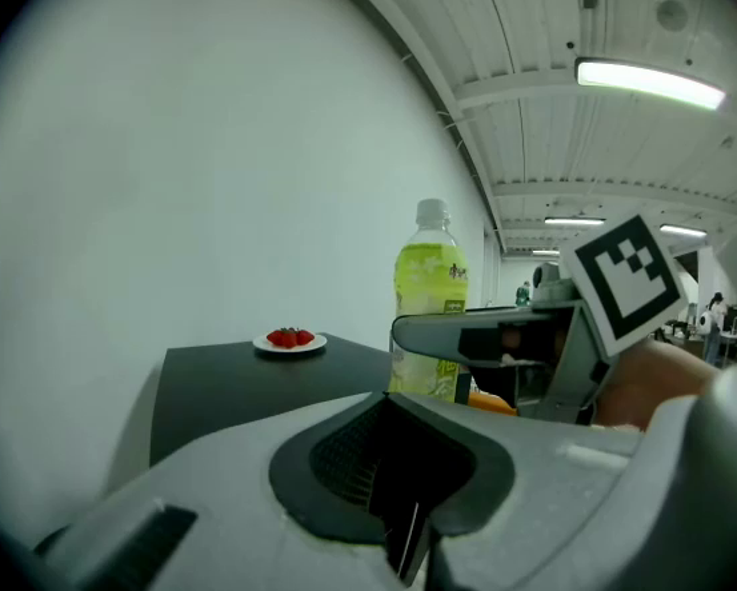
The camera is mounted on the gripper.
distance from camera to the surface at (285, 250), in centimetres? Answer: 53 centimeters or so.
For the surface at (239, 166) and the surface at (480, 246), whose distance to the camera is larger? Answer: The surface at (480, 246) is deeper.
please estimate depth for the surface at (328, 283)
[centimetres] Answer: 66 centimeters, roughly.
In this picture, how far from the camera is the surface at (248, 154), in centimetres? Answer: Somewhere near 41 centimeters.
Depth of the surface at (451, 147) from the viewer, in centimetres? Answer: Estimated at 165 centimeters.
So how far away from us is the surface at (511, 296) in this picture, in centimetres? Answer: Maybe 456 centimeters.
